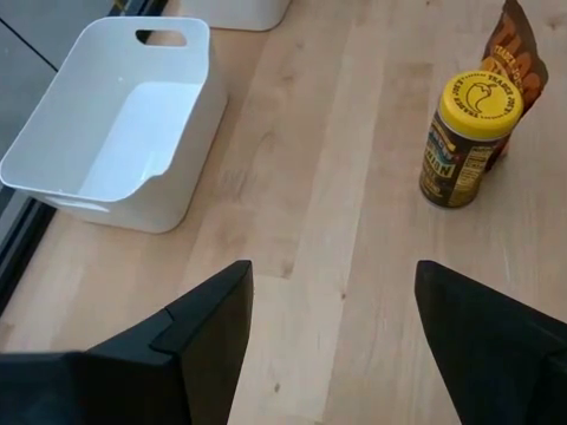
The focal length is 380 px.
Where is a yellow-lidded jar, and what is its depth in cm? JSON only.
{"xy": [480, 108], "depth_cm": 23.3}
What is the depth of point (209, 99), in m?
0.368
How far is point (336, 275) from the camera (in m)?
0.313
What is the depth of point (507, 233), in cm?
30.6
